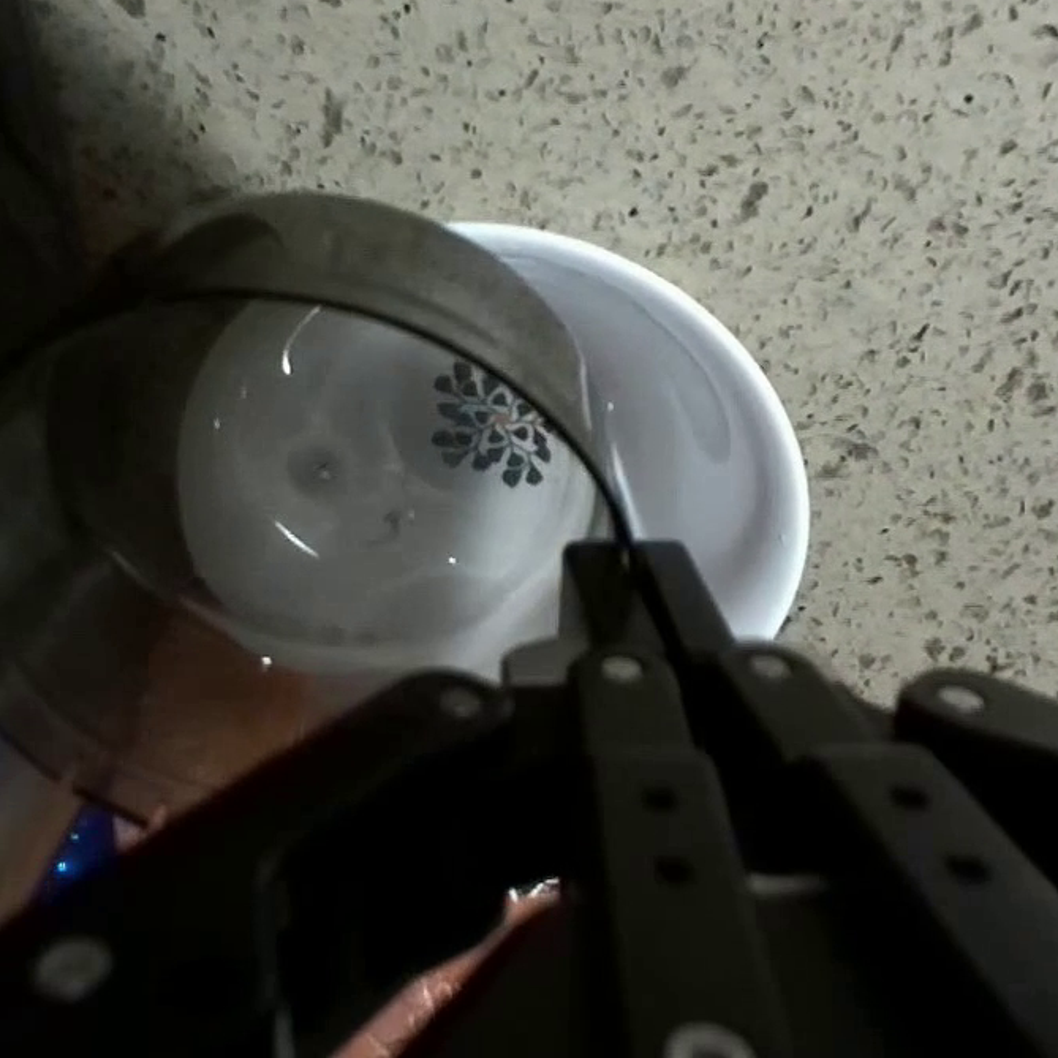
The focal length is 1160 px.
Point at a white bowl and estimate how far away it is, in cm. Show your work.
Location: (718, 442)
Edges: (569, 238), (793, 600)
Size in the image = sqrt((793 - 569)^2 + (600 - 238)^2) = 426 px
Physical size ≈ 9.7 cm
Distance from the camera = focal length * physical size / size in the image = 1160 * 9.7 / 426 = 26.4 cm
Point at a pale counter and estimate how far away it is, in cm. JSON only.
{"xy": [1052, 157], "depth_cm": 27.2}
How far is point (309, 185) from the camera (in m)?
0.305
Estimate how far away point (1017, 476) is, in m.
0.312
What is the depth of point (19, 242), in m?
0.314
